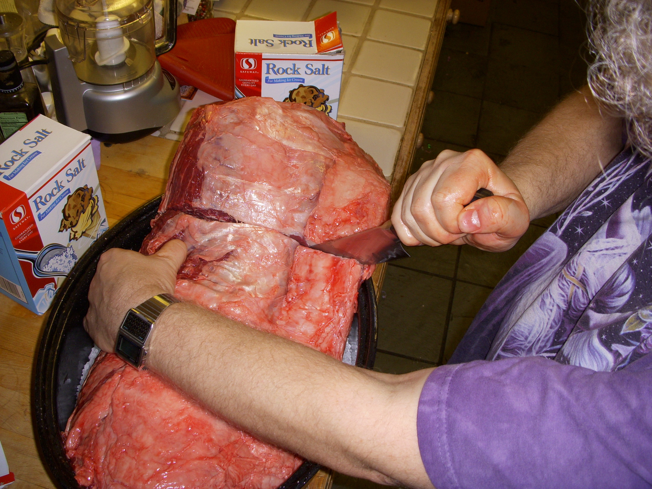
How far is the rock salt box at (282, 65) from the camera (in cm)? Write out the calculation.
Endpoints: (235, 65), (343, 65)
Real size ≈ 15.2 cm
Size in pixels = 343 - 235 = 108 px
Focal length ≈ 720 px
Depth = focal length * real size / size in pixels = 720 * 15.2 / 108 = 101.3 cm
